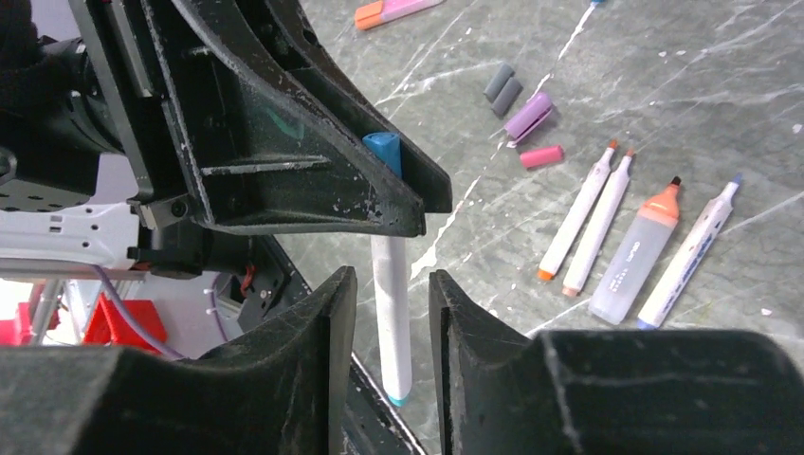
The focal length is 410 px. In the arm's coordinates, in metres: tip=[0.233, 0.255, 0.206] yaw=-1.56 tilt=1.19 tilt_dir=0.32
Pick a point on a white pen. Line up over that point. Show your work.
White pen: at (598, 172)
Going straight down, the gripper lands at: (566, 296)
Error right in the picture ≈ 0.033 m
Error up in the picture ≈ 0.086 m
Picture right, in the arm's axes = (cos(yaw), sin(yaw)) = (cos(-1.56), sin(-1.56)) = (0.011, -1.000)
Picture up, in the arm's axes = (-sin(yaw), cos(yaw)) = (1.000, 0.011)
Move = error right × picture right + error up × picture up = 0.033 × (0.011, -1.000) + 0.086 × (1.000, 0.011) = (0.086, -0.032) m
Target = tip + move = (0.233, 0.255) + (0.086, -0.032) = (0.319, 0.223) m
Length of the move = √(0.086² + (-0.032)²) = 0.092 m
Already lined up (within 0.02 m)? 0.092 ≥ 0.02, so no
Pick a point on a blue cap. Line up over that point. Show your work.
Blue cap: at (380, 142)
Going straight down, the gripper lands at: (566, 296)
Error right in the picture ≈ 0.009 m (as if seen from straight overhead; perspective puts the point's pixel left of the landing spot)
Error up in the picture ≈ 0.043 m
Picture right, in the arm's axes = (cos(yaw), sin(yaw)) = (cos(-1.56), sin(-1.56)) = (0.011, -1.000)
Picture up, in the arm's axes = (-sin(yaw), cos(yaw)) = (1.000, 0.011)
Move = error right × picture right + error up × picture up = 0.009 × (0.011, -1.000) + 0.043 × (1.000, 0.011) = (0.043, -0.009) m
Target = tip + move = (0.233, 0.255) + (0.043, -0.009) = (0.276, 0.246) m
Length of the move = √(0.043² + (-0.009)²) = 0.044 m
Already lined up (within 0.02 m)? 0.044 ≥ 0.02, so no
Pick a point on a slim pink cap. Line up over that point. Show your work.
Slim pink cap: at (539, 156)
Going straight down, the gripper lands at: (566, 296)
Error right in the picture ≈ -0.008 m
Error up in the picture ≈ 0.107 m
Picture right, in the arm's axes = (cos(yaw), sin(yaw)) = (cos(-1.56), sin(-1.56)) = (0.011, -1.000)
Picture up, in the arm's axes = (-sin(yaw), cos(yaw)) = (1.000, 0.011)
Move = error right × picture right + error up × picture up = -0.008 × (0.011, -1.000) + 0.107 × (1.000, 0.011) = (0.107, 0.009) m
Target = tip + move = (0.233, 0.255) + (0.107, 0.009) = (0.340, 0.264) m
Length of the move = √(0.107² + 0.009²) = 0.107 m
Already lined up (within 0.02 m)? 0.107 ≥ 0.02, so no
